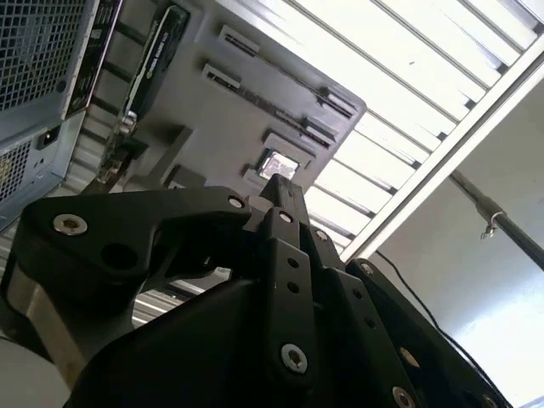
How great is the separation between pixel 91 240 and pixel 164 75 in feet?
0.844

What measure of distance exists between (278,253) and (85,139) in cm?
35.3

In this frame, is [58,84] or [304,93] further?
[304,93]

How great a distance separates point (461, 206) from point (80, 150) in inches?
45.37

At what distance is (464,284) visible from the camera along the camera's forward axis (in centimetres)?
133.6

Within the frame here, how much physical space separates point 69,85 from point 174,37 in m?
0.102

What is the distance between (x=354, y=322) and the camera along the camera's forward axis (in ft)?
0.258

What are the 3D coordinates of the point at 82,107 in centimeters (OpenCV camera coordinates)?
(-18.4, -9.3, 32.4)

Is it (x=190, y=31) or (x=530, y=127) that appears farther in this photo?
(x=530, y=127)

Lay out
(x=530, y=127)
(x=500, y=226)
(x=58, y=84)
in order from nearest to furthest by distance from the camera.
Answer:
(x=58, y=84), (x=500, y=226), (x=530, y=127)

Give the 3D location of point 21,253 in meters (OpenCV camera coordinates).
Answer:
(-0.050, 0.010, 0.067)

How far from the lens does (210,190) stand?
0.111m

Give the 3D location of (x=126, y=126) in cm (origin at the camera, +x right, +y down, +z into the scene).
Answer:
(-12.3, -6.5, 28.3)

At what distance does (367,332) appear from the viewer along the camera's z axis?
0.077 metres

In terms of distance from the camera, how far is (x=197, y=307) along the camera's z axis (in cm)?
7.3

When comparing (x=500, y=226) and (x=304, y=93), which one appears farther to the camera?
(x=500, y=226)

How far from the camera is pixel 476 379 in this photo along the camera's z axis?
8.2cm

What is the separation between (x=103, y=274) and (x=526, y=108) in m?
1.336

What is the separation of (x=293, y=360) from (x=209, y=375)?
0.051 feet

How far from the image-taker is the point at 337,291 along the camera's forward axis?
91 millimetres

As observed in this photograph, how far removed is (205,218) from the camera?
0.098 m

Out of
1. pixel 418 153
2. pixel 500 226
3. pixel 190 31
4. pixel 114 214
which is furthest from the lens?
pixel 500 226

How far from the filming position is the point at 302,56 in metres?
0.320
